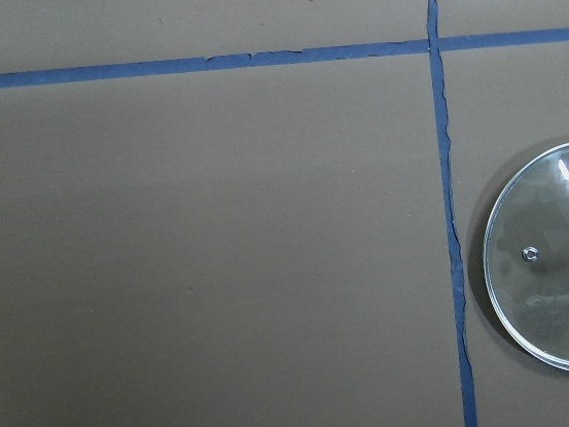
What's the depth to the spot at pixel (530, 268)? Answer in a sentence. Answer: The spot at pixel (530, 268) sits about 350 millimeters away.
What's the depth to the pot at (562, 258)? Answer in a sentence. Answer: The pot at (562, 258) sits about 352 millimeters away.
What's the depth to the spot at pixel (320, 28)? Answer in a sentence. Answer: The spot at pixel (320, 28) sits about 345 millimeters away.
